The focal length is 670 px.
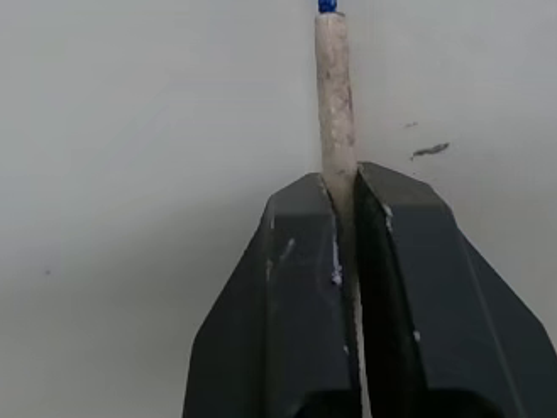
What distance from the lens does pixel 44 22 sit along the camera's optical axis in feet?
0.351

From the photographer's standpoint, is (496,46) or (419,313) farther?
(496,46)

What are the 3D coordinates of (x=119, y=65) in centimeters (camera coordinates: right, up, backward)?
(-2.6, 2.3, -10.6)

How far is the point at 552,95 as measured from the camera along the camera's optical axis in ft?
0.354

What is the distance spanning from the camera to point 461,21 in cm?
10.8

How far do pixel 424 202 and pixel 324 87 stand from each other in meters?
0.032

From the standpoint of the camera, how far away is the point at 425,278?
70mm

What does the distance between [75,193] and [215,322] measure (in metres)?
0.043

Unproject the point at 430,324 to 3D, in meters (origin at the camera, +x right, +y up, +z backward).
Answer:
(0.015, -0.011, -0.066)

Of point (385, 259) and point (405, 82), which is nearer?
point (385, 259)

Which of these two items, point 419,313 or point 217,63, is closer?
point 419,313

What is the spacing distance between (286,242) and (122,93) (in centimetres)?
4.6

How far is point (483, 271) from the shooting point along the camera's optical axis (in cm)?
7.2

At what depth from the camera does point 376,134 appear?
104 millimetres

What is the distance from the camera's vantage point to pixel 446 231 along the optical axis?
0.075 m

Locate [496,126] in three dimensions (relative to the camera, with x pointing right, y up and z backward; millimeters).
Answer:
(35, 13, -106)

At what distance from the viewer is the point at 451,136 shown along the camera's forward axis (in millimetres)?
105

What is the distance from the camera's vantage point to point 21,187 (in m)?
0.104

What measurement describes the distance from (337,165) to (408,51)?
0.89 inches
